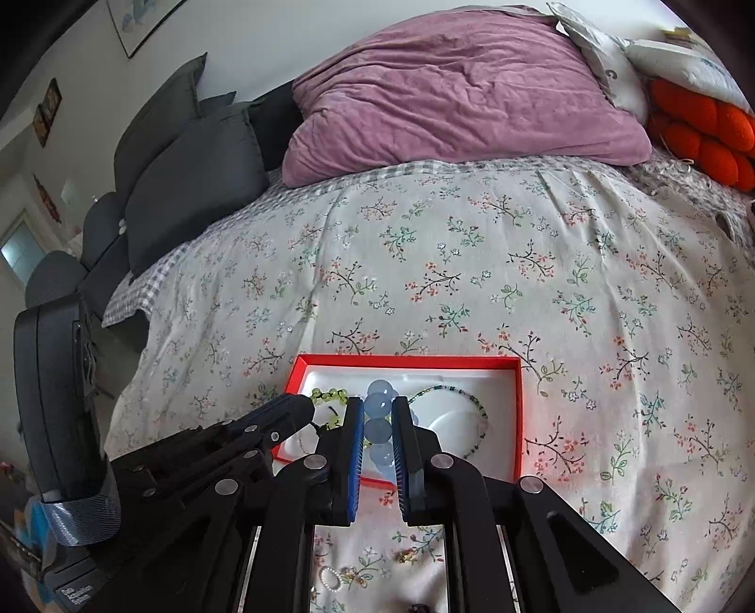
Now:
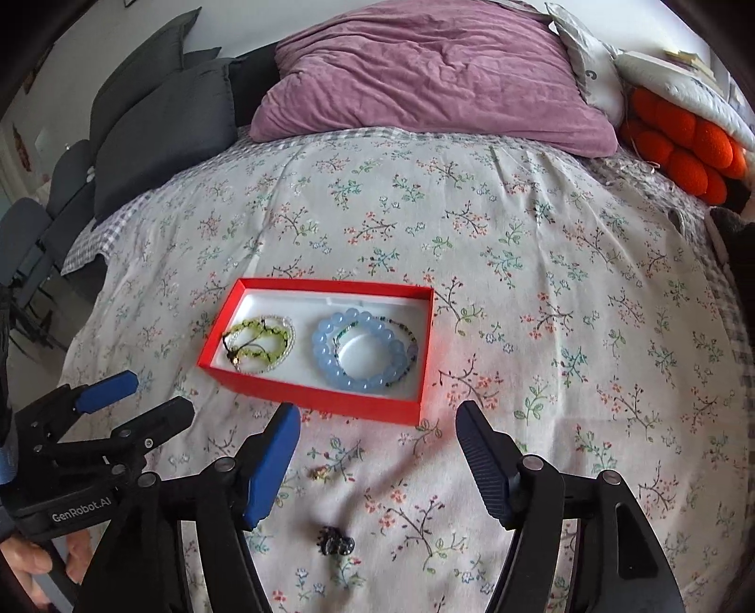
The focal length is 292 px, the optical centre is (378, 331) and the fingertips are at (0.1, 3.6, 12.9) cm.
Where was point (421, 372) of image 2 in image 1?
[514, 447]
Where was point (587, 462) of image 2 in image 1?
[665, 511]
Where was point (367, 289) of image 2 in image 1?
[447, 362]
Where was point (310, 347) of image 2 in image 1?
[389, 428]
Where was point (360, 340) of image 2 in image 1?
[448, 416]
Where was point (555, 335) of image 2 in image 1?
[634, 383]
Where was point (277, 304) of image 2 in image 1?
[346, 380]
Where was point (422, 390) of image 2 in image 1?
[516, 464]
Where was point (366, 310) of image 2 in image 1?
[448, 386]
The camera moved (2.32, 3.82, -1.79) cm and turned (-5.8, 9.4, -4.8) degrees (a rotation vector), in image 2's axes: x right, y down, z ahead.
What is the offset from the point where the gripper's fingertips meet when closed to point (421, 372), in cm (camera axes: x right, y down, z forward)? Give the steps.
Same point in image 1: (514, 447)
Lens distortion: too large to triangulate
Estimated depth ≈ 19.7 cm
Right of the camera = (x - centre x) × depth / focal length = (421 - 378) × 19.7 / 292 = 2.9 cm
Down from the camera = (y - centre y) × depth / focal length = (372 - 331) × 19.7 / 292 = 2.8 cm
Offset = (right, down, depth) - fingertips = (2.9, 2.8, 19.7) - (0.1, 3.6, 12.9) = (2.8, -0.8, 6.8) cm
Between the fingers? no
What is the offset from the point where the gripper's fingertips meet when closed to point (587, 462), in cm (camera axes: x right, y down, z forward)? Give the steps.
Same point in image 1: (665, 511)
Lens distortion: too large to triangulate
Estimated depth ≈ 16.8 cm
Right of the camera ≈ 16.3 cm
Down from the camera ≈ 10.3 cm
Offset = (right, down, depth) - fingertips = (16.3, 10.3, 16.8) - (0.1, 3.6, 12.9) = (16.2, 6.7, 3.9) cm
Between the fingers? no
